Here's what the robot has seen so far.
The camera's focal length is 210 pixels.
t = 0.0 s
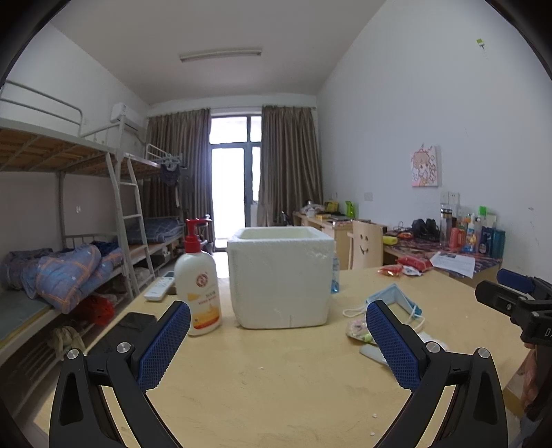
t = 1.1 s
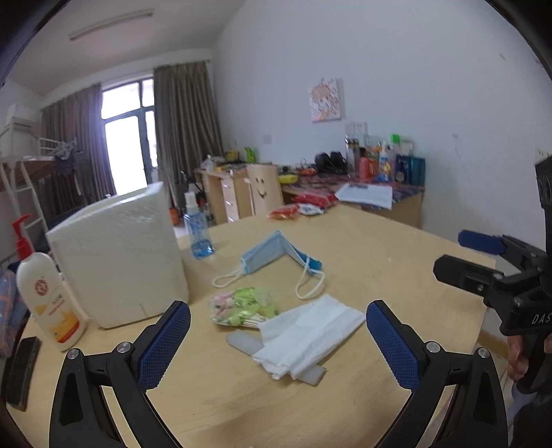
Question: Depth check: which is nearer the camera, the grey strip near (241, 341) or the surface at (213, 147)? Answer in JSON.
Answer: {"answer": "grey strip near (241, 341)"}

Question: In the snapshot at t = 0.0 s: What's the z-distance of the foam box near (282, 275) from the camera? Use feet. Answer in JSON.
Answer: {"answer_ft": 1.1}

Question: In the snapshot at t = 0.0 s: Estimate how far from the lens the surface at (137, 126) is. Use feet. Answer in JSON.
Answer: {"answer_ft": 9.0}

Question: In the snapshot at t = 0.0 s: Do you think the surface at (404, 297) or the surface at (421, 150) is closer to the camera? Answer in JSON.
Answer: {"answer": "surface at (404, 297)"}

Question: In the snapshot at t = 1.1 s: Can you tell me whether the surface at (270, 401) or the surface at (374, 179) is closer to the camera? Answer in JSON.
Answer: {"answer": "surface at (270, 401)"}

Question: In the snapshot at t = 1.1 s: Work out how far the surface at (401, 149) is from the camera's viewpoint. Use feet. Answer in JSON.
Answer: {"answer_ft": 3.0}

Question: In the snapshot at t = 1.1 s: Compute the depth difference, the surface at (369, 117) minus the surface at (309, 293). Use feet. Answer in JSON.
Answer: {"answer_ft": 2.4}

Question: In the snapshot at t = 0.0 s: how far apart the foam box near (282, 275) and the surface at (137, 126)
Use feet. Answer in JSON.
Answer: {"answer_ft": 13.2}

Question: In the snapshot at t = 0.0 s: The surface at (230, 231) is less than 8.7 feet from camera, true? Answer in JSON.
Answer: {"answer": false}

